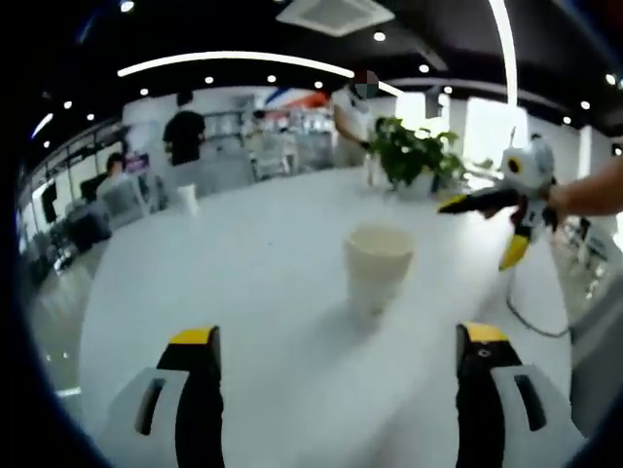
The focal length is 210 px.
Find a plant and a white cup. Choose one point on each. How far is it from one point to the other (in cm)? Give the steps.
Plant: at (407, 155), depth ≈ 63.8 cm
White cup: at (368, 253), depth ≈ 18.8 cm
Gap in the image plane ≈ 37.2 cm
Depth gap = 63.8 - 18.8 = 45.0 cm
Straight-line distance = √(gap in the image plane² + depth gap²) = √(37.2² + 45.0²) = 58.4 cm
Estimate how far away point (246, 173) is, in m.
0.936
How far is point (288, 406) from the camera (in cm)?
15.1
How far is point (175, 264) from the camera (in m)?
0.345
